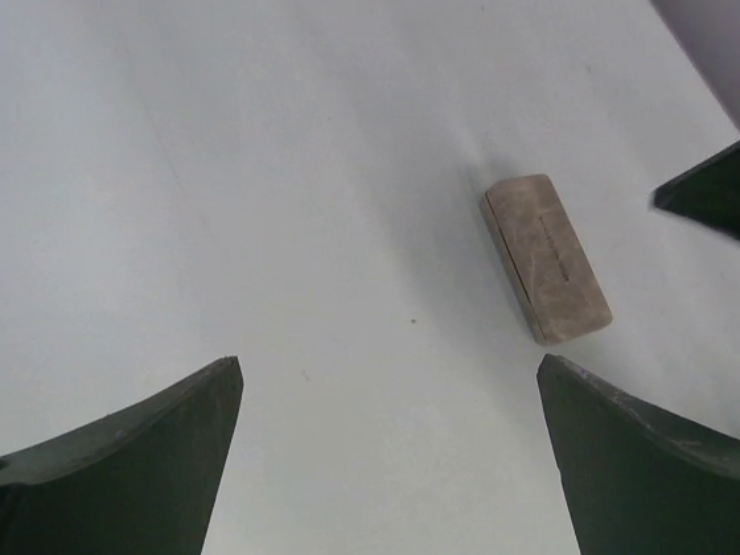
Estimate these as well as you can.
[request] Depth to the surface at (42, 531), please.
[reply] 6.7 centimetres
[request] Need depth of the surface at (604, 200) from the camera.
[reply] 52.3 centimetres
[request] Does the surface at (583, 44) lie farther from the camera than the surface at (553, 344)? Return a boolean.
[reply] true
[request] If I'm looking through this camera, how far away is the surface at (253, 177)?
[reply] 45.3 centimetres
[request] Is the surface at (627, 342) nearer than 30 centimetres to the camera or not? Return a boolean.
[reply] false
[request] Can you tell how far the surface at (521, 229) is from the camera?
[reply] 44.7 centimetres
